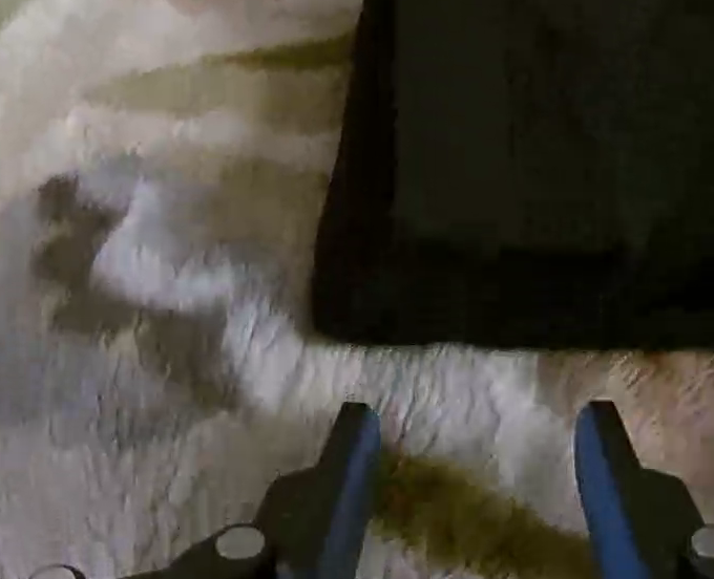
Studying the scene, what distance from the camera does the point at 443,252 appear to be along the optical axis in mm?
135

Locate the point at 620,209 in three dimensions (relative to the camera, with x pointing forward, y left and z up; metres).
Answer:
(0.135, -0.059, 0.018)

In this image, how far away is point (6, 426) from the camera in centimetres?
12.9

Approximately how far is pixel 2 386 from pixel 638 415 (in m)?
0.147

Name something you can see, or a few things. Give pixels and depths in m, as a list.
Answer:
- fluffy patterned blanket (63, 369): 0.137 m
- black pants (641, 149): 0.145 m

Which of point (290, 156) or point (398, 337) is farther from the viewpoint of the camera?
point (290, 156)

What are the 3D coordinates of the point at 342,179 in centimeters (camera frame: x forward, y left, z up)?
(16.6, 0.4, 2.8)

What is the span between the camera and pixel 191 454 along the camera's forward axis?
0.127m

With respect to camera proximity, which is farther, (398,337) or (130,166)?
(130,166)

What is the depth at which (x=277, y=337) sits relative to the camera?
5.83 inches

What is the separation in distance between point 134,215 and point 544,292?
107 millimetres

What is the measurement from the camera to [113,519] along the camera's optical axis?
11.8 cm

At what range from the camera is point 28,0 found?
22.3 centimetres

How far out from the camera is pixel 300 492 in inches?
3.75

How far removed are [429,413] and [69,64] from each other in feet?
0.563

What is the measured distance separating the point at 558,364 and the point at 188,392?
0.275 ft

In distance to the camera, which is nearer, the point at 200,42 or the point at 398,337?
the point at 398,337

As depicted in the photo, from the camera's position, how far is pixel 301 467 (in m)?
0.130
